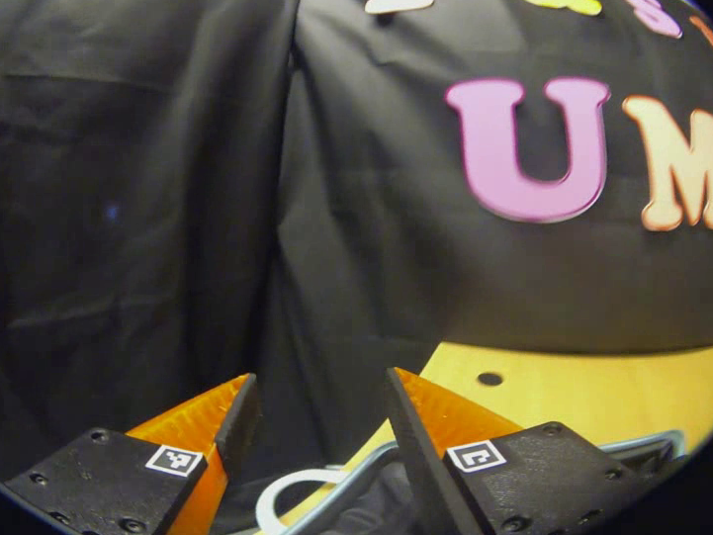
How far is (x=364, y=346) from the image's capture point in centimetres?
69.2

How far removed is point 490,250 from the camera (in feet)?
1.67

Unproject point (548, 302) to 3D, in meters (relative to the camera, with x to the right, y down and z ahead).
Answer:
(0.346, 0.078, 0.493)

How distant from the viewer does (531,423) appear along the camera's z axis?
0.42 metres

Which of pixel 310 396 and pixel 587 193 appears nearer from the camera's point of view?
pixel 587 193

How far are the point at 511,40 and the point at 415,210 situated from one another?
16.42 inches

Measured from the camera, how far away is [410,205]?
0.55 m

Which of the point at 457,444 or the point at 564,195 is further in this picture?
the point at 564,195

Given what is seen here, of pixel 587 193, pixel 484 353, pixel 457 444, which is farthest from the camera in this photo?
pixel 484 353

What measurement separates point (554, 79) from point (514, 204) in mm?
264

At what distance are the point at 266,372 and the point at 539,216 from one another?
2.462 ft

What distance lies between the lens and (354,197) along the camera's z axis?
1.971 feet

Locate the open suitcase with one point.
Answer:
(330, 534)

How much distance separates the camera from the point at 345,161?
23.24 inches

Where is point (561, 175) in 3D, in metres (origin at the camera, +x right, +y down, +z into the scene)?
(0.336, -0.154, 0.413)

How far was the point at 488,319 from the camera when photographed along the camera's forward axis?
0.55 m

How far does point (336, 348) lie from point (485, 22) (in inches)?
33.46

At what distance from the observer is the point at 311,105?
0.59 metres
